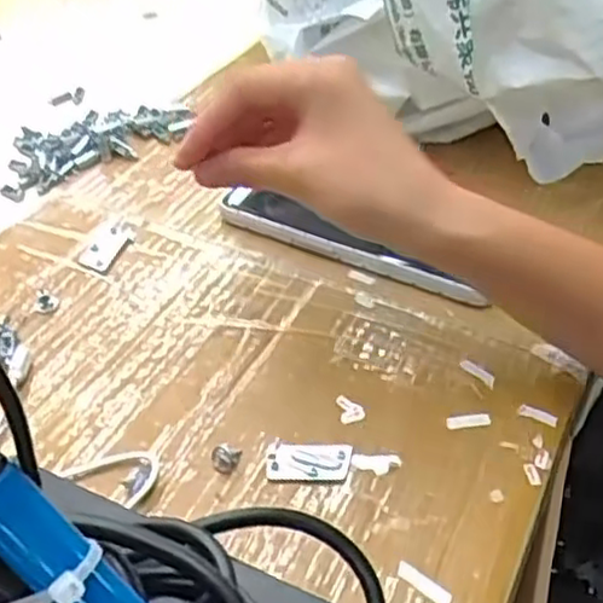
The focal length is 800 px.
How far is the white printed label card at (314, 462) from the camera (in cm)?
33.5
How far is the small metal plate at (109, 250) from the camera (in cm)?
44.0
